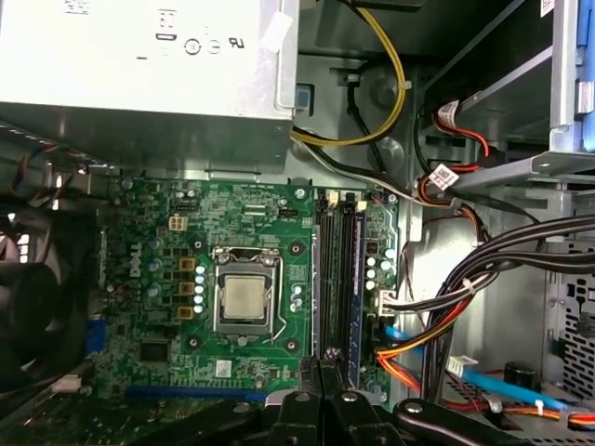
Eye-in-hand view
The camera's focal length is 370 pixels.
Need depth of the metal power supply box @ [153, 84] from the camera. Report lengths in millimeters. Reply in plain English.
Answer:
In this image, the depth of the metal power supply box @ [153, 84] is roughly 142 millimeters.
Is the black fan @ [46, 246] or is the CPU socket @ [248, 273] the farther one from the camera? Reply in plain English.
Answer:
Of the two, the black fan @ [46, 246] and the CPU socket @ [248, 273], the farther is the CPU socket.
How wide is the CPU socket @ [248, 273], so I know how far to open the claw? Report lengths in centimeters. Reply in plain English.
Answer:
Width-wise, the CPU socket @ [248, 273] comes in at 4.7 centimeters.
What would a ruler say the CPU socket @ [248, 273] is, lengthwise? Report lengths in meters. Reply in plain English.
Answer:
A ruler laid along the CPU socket @ [248, 273] would read about 0.068 meters.
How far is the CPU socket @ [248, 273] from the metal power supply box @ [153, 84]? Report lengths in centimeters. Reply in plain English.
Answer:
The distance of the CPU socket @ [248, 273] from the metal power supply box @ [153, 84] is about 16.7 centimeters.
